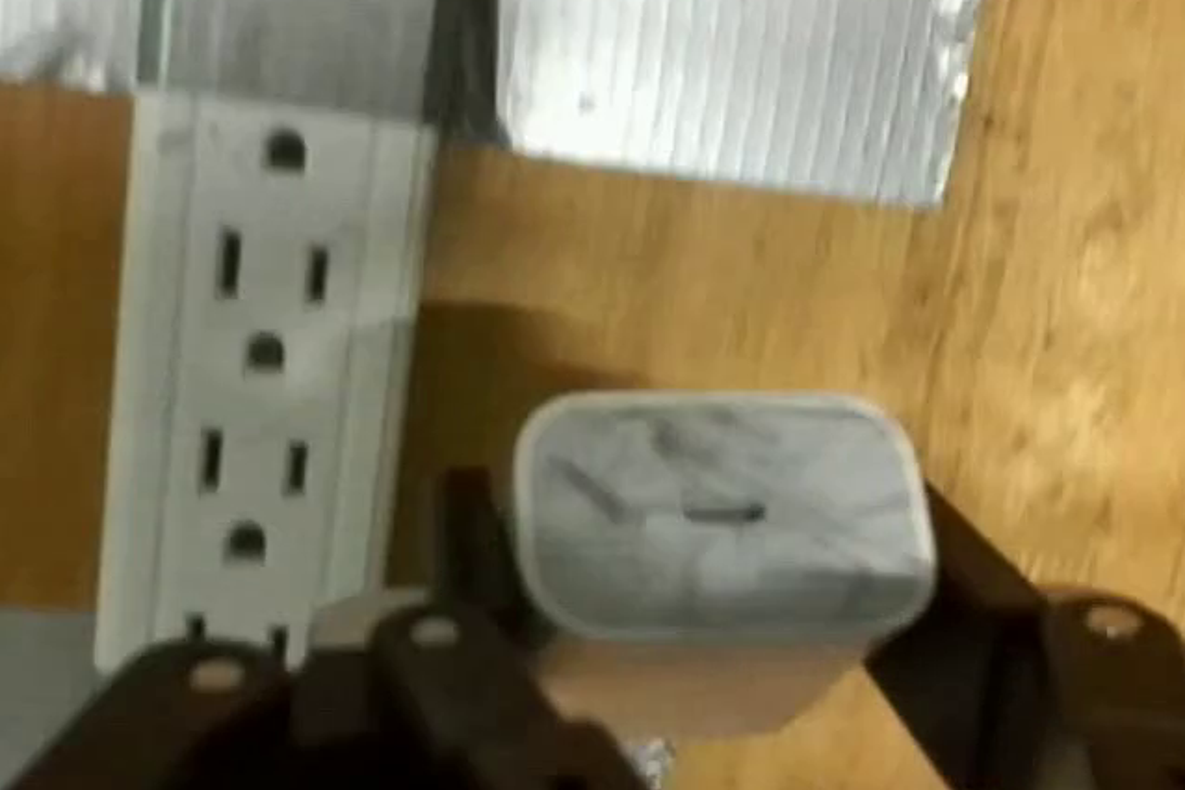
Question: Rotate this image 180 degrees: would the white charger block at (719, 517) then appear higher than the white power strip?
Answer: Yes.

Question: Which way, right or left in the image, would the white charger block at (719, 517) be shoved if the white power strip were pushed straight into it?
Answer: Right.

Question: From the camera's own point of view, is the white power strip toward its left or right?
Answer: Left.

